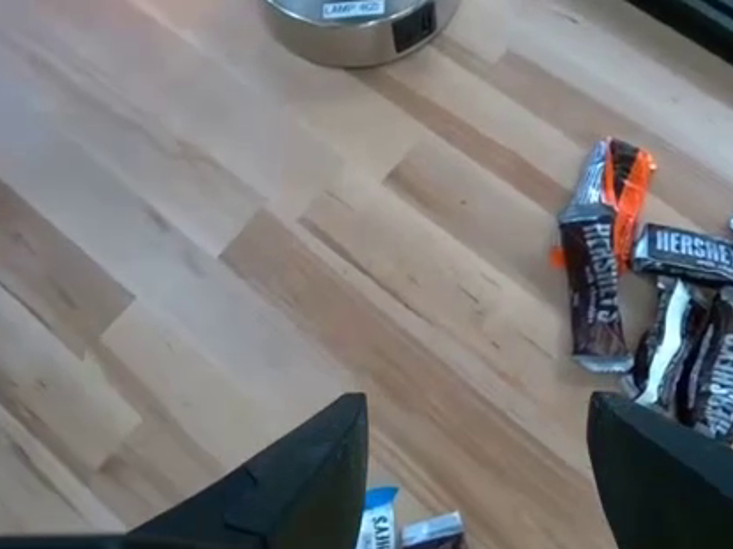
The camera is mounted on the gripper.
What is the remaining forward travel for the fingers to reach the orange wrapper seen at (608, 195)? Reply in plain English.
For the fingertips to be even with the orange wrapper seen at (608, 195), the arm must advance 0.212m.
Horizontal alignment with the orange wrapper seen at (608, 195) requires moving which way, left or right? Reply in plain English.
Compared with the jaws, the orange wrapper seen at (608, 195) is off to the right.
